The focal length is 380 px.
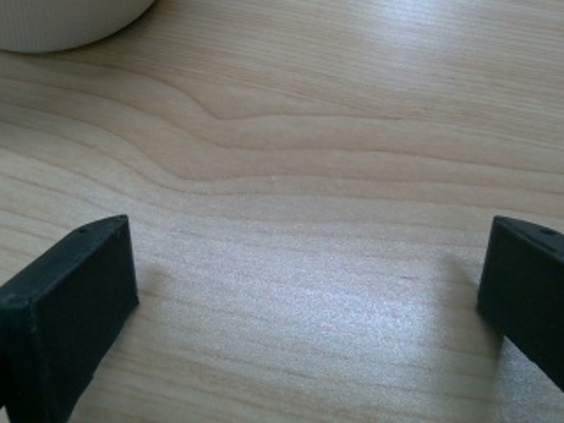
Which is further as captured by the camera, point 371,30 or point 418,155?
point 371,30

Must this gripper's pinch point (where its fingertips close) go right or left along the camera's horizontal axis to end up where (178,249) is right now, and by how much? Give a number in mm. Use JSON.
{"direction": "left", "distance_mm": 34}

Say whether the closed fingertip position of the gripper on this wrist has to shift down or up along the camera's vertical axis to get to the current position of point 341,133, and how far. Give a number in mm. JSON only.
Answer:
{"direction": "up", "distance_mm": 32}

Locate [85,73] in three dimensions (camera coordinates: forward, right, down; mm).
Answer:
(134, -70, -49)

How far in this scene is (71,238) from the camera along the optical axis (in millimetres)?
74

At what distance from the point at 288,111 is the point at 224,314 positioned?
2.71 inches

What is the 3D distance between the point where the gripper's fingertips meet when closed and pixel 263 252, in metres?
0.014

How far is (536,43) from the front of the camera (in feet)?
0.475

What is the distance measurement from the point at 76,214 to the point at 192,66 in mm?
66

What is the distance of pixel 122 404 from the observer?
87mm

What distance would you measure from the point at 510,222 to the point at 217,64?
10.6 cm

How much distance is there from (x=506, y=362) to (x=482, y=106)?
0.268 feet

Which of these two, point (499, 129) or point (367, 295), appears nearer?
point (367, 295)

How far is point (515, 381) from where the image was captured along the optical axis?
9.2cm

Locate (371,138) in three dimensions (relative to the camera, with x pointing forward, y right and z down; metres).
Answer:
(0.123, 0.028, -0.023)

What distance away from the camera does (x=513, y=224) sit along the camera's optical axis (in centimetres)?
7.8

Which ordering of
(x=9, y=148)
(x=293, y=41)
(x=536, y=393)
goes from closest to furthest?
(x=536, y=393) → (x=9, y=148) → (x=293, y=41)

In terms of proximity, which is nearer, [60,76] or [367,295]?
[367,295]

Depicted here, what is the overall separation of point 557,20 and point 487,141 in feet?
0.236

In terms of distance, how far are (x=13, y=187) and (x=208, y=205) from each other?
60 mm

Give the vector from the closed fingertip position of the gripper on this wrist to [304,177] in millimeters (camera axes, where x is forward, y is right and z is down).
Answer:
(4, 1, -17)

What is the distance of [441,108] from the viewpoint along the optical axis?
0.425 ft

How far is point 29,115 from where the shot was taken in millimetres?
125

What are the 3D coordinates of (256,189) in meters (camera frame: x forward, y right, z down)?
(0.114, -0.008, -0.007)

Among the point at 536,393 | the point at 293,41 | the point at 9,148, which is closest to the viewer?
the point at 536,393

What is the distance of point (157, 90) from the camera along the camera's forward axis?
0.131 metres

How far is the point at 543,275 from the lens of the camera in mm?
69
